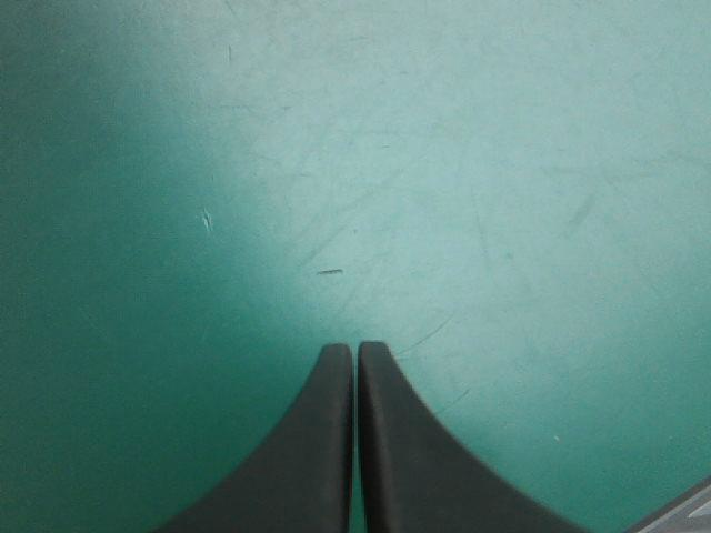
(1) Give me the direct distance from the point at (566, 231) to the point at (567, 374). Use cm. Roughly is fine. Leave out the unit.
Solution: 5
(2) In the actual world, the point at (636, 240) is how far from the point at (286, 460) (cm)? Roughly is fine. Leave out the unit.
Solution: 18
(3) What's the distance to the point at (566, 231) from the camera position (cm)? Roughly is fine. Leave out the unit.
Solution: 21
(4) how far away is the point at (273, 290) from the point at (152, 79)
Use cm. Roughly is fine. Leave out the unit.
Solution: 9
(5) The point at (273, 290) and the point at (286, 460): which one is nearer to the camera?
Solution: point at (286, 460)
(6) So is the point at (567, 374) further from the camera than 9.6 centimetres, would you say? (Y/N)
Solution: Y
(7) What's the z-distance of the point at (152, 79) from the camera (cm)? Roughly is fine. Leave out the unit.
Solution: 21
